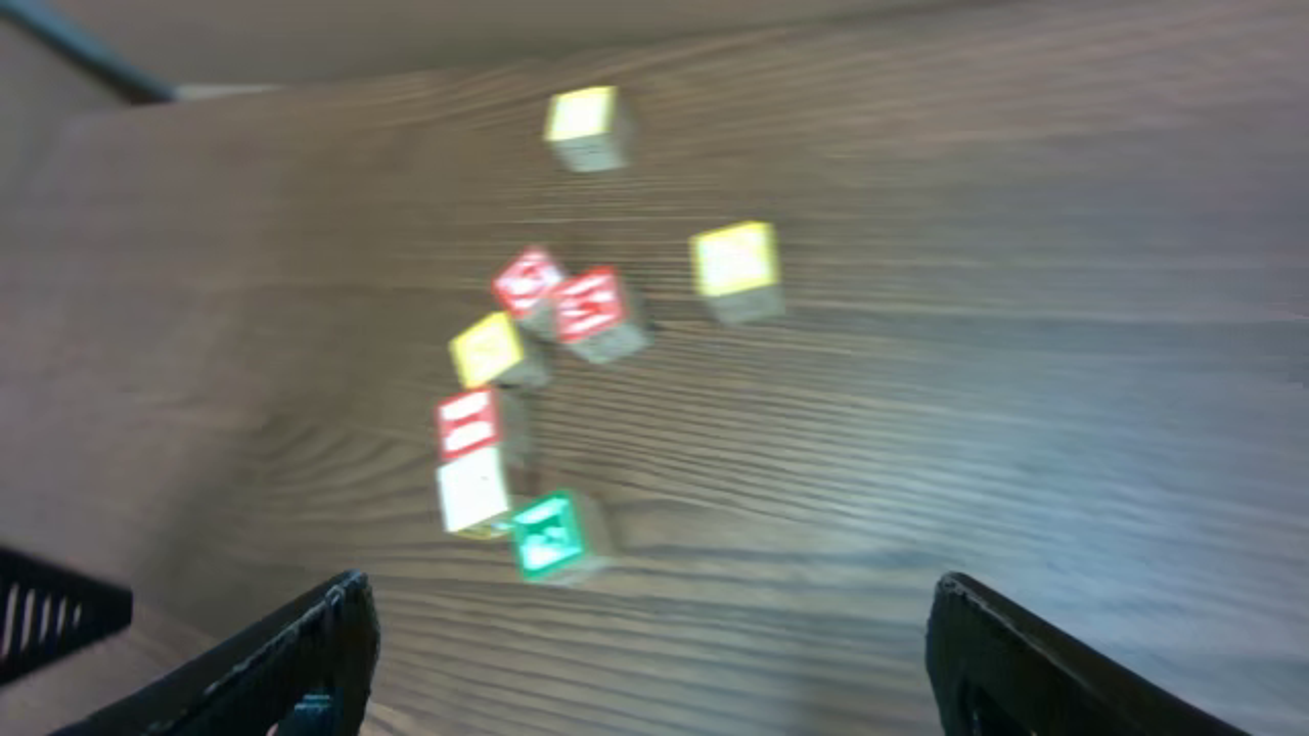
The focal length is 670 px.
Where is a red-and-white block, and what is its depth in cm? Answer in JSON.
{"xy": [602, 330], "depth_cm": 29.2}
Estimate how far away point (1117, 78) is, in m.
0.272
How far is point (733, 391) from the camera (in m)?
0.290
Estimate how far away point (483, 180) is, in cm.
39.8
